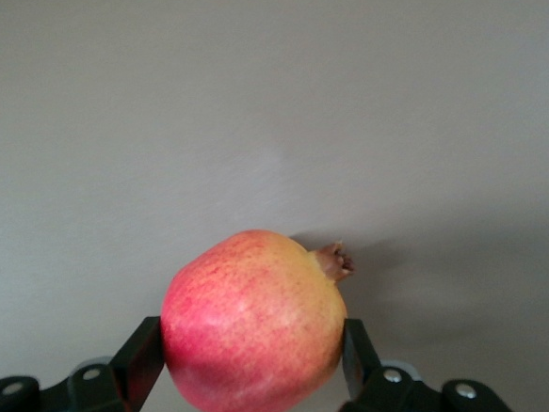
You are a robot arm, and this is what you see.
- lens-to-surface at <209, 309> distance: 0.128 m.
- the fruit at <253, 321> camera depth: 0.124 m.
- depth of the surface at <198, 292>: 0.134 m.
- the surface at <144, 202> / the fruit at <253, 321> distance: 0.141 m.
